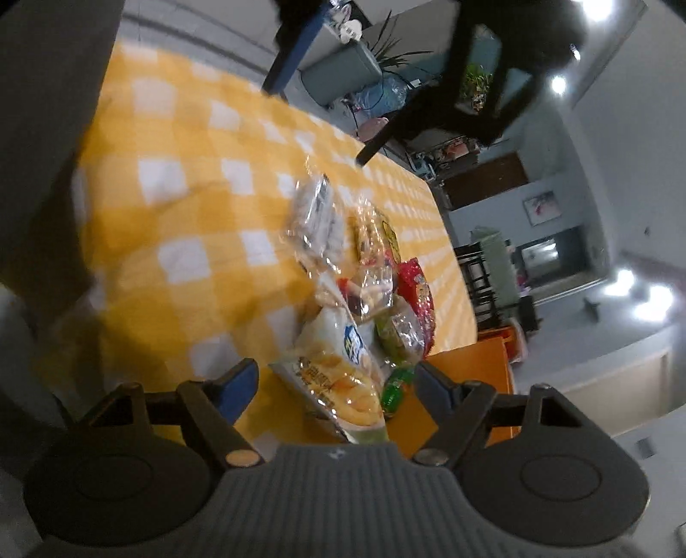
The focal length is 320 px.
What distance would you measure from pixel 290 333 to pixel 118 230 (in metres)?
0.118

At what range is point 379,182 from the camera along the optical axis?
0.503 m

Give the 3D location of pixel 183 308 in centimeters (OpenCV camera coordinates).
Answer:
(-7.2, 0.9, 13.5)

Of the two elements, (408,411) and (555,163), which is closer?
(408,411)

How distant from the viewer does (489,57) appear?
2.158m

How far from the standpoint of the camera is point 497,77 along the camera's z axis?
0.334 ft

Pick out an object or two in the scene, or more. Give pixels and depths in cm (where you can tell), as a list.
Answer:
- green packet [397,386]: 27.1 cm
- white-and-yellow chip bag [339,378]

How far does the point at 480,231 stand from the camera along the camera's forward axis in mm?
3193

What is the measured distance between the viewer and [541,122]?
398.9cm

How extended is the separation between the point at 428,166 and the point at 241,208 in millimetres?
4413

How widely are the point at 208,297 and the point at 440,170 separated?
18.247 ft

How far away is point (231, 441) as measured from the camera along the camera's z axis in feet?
0.201

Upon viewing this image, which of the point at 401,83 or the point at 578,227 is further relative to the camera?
the point at 578,227

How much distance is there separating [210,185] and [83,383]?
0.128 m

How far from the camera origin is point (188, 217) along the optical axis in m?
0.151

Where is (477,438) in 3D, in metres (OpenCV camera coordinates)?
(0.034, 0.037, 0.068)

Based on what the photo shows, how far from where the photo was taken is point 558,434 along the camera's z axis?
5.5 cm

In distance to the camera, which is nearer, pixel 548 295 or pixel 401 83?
pixel 401 83
